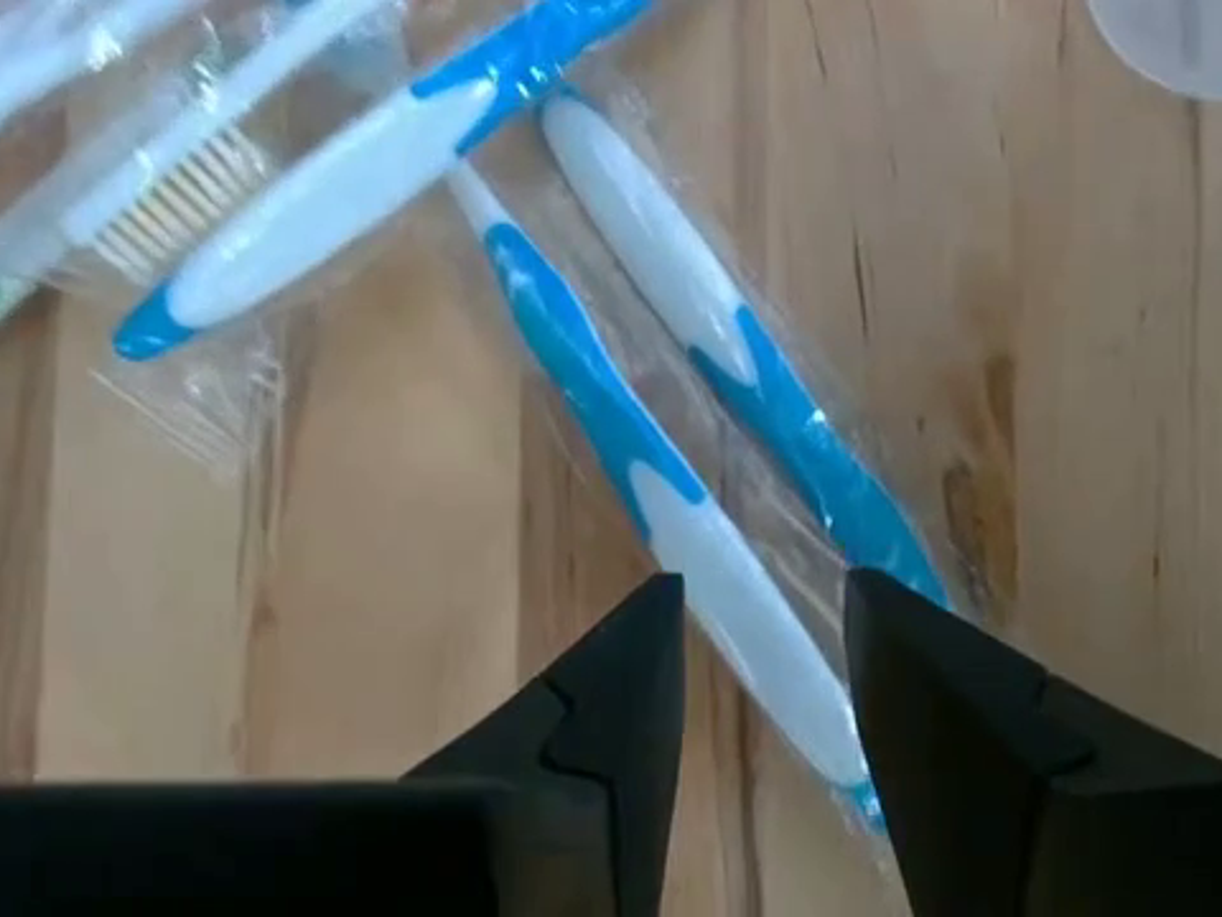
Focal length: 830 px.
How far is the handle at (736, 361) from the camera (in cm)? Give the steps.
Real size: about 1.2 cm
Edge pixels: (710, 381), (769, 338)
Size in pixels = sqrt((769 - 710)^2 + (381 - 338)^2) = 73 px
Depth = focal length * real size / size in pixels = 830 * 1.2 / 73 = 13.6 cm
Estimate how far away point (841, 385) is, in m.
0.14
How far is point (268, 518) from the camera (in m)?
0.15
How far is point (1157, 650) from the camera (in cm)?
13.8
